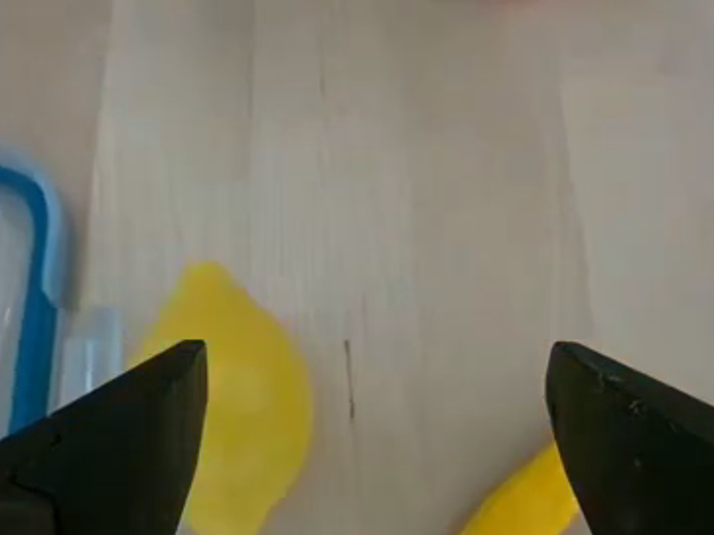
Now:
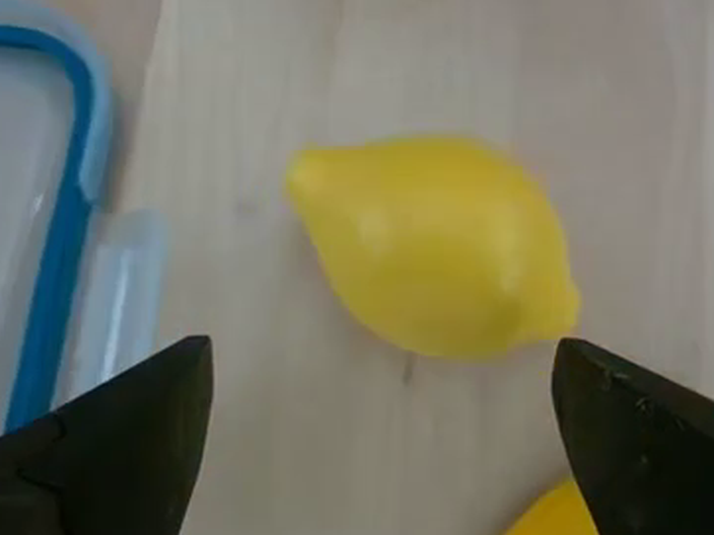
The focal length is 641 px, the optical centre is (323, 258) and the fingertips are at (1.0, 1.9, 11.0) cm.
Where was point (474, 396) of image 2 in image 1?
[414, 422]
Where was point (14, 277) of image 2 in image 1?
out of view
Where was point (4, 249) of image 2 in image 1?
out of view
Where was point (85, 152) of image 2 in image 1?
[46, 262]
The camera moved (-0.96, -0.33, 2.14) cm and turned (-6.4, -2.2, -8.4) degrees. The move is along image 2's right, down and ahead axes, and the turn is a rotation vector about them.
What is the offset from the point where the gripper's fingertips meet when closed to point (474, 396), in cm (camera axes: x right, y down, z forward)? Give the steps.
Same point in image 1: (414, 422)
Lens distortion: small
With the camera's turn undone = (414, 422) rotated by (6.4, 2.2, 8.4) degrees = (417, 361)
Parallax in x = 417 - 474 = -57 px
Pixels from centre = 417 - 323 = 94 px
Depth = (focal length * move right - pixels from centre * move ahead) / parallax = (641 * (-0.96) - 94 * 2.14) / (-57) = (-615.36 - 201.16) / (-57) = -816.52 / (-57) = 14.3 cm
Right of the camera = (x - centre x) * depth / focal length = (474 - 323) * 14.3 / 641 = 3.4 cm
Down from the camera = (y - centre y) * depth / focal length = (396 - 258) * 14.3 / 641 = 3.1 cm
From the fingertips = (right, down, depth) - fingertips = (3.4, 3.1, 14.3) - (1.0, 1.9, 11.0) = (2.4, 1.2, 3.3) cm
Between the fingers? no
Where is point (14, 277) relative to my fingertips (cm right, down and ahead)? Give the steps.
Same point in image 1: out of view, so can't triangulate
Depth by eye ≈ 13.9 cm
Right of the camera = (x - centre x) * depth / focal length = (14 - 323) * 13.9 / 641 = -6.7 cm
Down from the camera = (y - centre y) * depth / focal length = (277 - 258) * 13.9 / 641 = 0.4 cm
From the fingertips = (right, down, depth) - fingertips = (-6.7, 0.4, 13.9) - (1.0, 1.9, 11.0) = (-7.7, -1.5, 2.9) cm
Between the fingers? no
